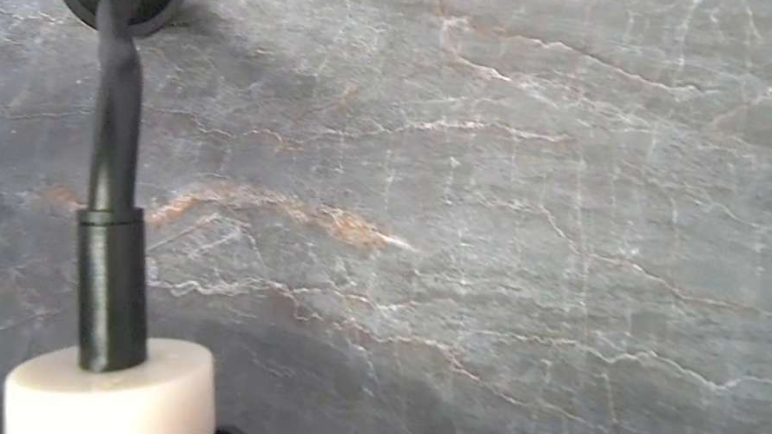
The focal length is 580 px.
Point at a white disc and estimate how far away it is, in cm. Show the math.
Pixel: (105, 418)
Edge pixels: (3, 424), (214, 403)
Apparent size = sqrt((214 - 3)**2 + (424 - 403)**2) = 212 px
Real size ~ 4.6 cm
Distance from the camera = focal length * real size / apparent size = 580 * 4.6 / 212 = 12.6 cm
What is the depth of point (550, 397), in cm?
17.6
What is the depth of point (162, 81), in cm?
29.3
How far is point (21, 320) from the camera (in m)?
0.241
